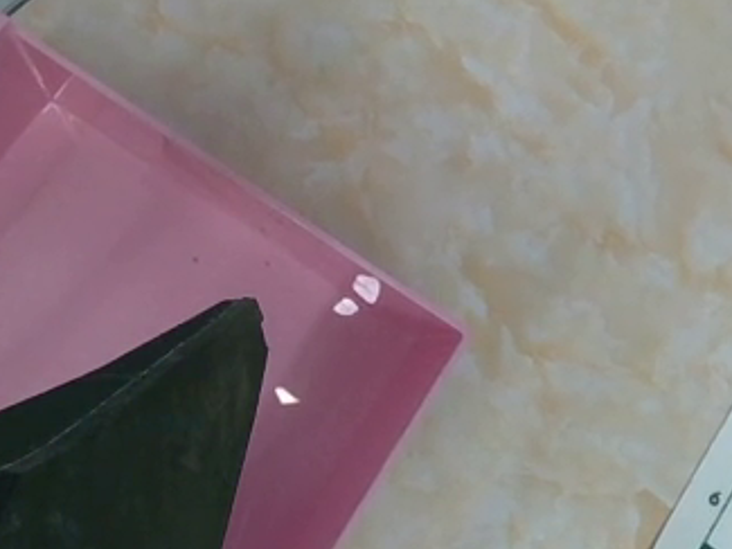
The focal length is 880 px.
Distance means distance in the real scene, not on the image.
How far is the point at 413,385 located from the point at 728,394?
0.159 metres

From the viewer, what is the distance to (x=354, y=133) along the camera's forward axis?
0.352m

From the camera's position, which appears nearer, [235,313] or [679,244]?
[235,313]

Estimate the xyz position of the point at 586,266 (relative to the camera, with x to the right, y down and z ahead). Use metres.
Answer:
(0.093, -0.003, 0.363)

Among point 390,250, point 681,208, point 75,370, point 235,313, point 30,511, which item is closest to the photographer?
point 30,511

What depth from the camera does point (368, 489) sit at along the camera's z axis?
0.875ft

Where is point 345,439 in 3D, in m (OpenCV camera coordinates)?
(-0.006, 0.061, 0.338)

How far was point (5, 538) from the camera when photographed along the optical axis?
0.084 metres

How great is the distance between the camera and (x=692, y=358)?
14.50 inches

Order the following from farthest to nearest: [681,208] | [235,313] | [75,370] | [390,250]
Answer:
1. [681,208]
2. [390,250]
3. [75,370]
4. [235,313]

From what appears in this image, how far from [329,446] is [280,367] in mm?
35

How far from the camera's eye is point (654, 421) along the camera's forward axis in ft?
1.192

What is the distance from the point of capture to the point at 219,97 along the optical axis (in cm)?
34.4

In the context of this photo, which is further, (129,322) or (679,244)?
(679,244)

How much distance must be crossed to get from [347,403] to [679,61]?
0.210m

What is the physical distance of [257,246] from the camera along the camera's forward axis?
1.099 feet

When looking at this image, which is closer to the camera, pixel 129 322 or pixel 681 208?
pixel 129 322

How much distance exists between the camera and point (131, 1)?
342 mm

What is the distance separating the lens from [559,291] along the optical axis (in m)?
0.361

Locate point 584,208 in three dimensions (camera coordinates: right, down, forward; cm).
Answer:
(9.3, -2.8, 36.5)

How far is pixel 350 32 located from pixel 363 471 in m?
0.173

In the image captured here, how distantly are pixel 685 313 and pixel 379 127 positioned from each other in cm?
15.5

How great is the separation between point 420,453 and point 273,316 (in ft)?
0.254
